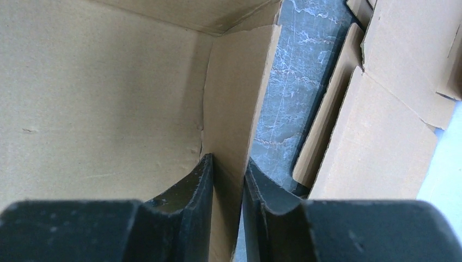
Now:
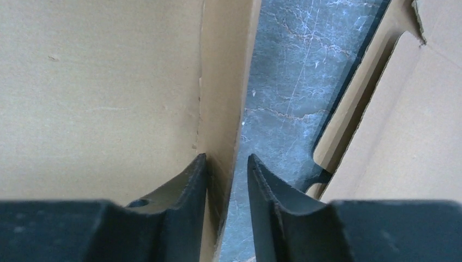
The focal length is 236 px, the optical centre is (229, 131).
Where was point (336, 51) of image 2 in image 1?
[306, 81]
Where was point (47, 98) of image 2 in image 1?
[31, 162]
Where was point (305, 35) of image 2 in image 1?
[283, 70]
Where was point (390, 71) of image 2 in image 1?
[347, 97]
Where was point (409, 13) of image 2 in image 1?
[357, 51]
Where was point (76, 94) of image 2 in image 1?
[68, 153]
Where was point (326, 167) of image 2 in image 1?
[301, 181]
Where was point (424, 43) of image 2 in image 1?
[363, 71]
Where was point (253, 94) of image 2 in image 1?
hidden
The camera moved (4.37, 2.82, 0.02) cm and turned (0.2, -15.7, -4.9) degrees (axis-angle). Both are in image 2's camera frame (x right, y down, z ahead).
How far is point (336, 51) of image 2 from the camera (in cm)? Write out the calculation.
In image 1: (306, 81)
Lens distortion: small
Without the rotation = (306, 81) rotated by (-0.2, 15.7, 4.9) degrees = (392, 85)
Shift in x = 392 - 336 = 56 px
Pixels from centre = 392 - 229 = 163 px
Depth = (focal length * move right - pixels from centre * move ahead) / shift = (236 * 4.37 - 163 * 0.02) / 56 = (1031.32 - 3.26) / 56 = 1028.06 / 56 = 18.4 cm
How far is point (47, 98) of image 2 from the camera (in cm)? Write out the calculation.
In image 1: (31, 162)
Lens distortion: small
Without the rotation = (31, 162) rotated by (-0.2, 15.7, 4.9) degrees = (121, 146)
Shift in x = 121 - 47 = 74 px
Pixels from centre = 121 - 229 = -108 px
Depth = (focal length * move right - pixels from centre * move ahead) / shift = (236 * 4.37 - (-108) * 0.02) / 74 = (1031.32 - (-2.16)) / 74 = 1033.48 / 74 = 14.0 cm
